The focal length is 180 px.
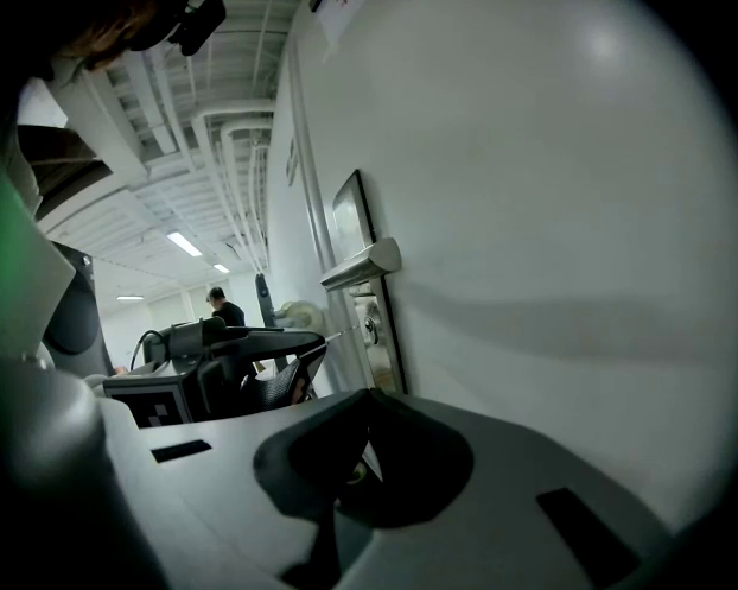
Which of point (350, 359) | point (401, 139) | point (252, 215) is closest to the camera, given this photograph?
point (401, 139)

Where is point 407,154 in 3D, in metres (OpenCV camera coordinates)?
(0.033, -0.121, 0.130)

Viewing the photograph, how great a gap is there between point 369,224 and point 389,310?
103 mm

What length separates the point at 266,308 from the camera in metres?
0.468

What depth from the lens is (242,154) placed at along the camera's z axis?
1.096m

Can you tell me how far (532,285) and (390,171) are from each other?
151mm

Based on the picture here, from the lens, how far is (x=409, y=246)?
0.522 feet

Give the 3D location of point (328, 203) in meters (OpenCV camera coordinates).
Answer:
(-0.070, -0.156, 0.283)

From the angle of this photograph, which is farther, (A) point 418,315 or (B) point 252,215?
(B) point 252,215

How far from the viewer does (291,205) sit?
0.654 meters

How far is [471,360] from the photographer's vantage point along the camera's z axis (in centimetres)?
12.8

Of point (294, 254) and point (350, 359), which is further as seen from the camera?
point (294, 254)

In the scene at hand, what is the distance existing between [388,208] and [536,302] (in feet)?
0.487

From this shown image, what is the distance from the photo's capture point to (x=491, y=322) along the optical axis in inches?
4.28

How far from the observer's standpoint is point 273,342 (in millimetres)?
152

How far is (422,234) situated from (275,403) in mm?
188

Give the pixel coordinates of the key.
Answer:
(341, 332)

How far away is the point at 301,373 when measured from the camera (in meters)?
0.152
